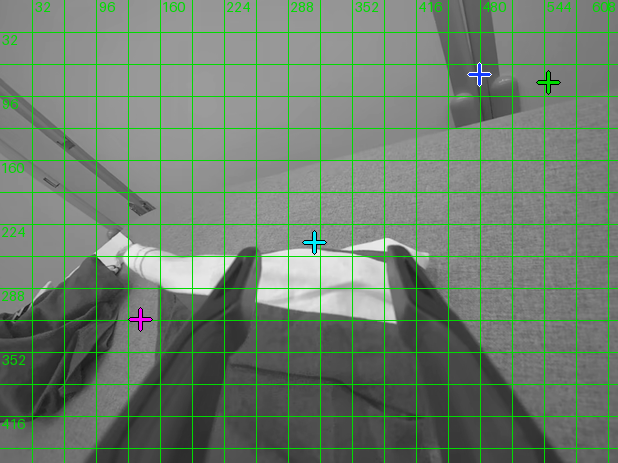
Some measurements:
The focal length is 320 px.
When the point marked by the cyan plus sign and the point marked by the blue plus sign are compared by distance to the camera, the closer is the point marked by the cyan plus sign.
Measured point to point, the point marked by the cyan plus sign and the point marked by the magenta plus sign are 191 millimeters apart.
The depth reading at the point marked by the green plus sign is 444 millimeters.
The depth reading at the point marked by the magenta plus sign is 303 millimeters.
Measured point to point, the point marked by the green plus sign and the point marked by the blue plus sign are 97 millimeters apart.
